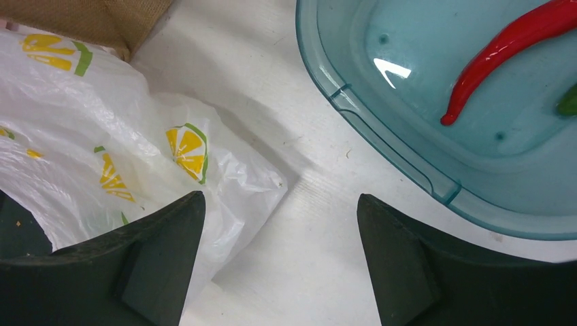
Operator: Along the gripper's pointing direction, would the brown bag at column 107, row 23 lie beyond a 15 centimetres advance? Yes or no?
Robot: yes
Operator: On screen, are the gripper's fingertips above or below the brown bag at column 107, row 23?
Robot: In the image, the gripper's fingertips are below the brown bag at column 107, row 23.
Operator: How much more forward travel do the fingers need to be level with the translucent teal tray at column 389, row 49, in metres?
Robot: 0.164 metres ahead.
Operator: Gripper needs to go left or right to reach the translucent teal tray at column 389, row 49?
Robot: That's right.
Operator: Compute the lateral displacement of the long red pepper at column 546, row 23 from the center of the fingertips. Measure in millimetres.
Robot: Around 186 millimetres right.
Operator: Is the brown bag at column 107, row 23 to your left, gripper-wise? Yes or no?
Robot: yes
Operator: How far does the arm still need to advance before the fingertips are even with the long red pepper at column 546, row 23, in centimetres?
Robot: It's 12.4 centimetres.
